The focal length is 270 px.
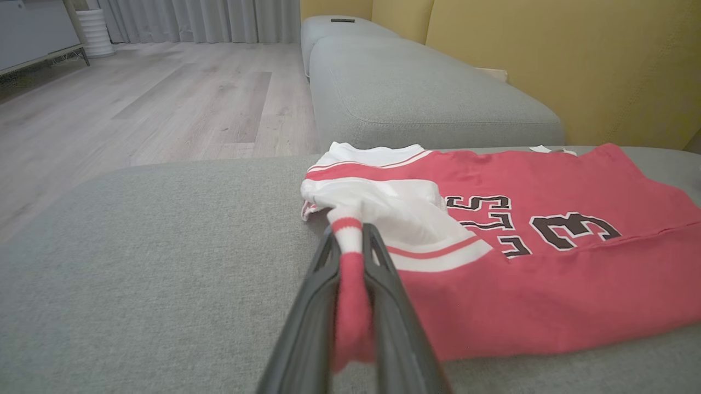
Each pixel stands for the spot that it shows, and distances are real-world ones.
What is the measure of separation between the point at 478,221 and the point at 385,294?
191 millimetres

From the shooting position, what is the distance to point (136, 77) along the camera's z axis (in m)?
1.804

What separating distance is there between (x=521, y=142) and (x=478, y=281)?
22.61 inches

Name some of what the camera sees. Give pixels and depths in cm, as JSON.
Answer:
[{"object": "grey upholstered sofa seat", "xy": [137, 274], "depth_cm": 18.7}]

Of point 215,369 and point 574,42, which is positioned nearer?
point 215,369

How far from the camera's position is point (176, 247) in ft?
0.681

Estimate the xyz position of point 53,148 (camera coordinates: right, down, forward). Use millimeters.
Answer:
(-1210, -246, 1024)

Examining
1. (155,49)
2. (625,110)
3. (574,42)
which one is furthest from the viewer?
(155,49)

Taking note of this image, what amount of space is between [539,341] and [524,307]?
0.065ft

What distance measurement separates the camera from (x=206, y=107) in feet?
4.679

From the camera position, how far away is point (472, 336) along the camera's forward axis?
0.142 m

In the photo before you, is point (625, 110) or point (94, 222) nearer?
point (94, 222)

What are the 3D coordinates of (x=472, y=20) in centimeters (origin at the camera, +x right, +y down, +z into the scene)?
(47.7, -73.8, 101.9)

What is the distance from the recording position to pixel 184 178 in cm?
29.6

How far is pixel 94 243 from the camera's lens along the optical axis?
0.693ft

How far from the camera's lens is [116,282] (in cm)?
18.2

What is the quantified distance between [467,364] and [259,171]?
10.74 inches

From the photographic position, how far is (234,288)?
0.179 meters
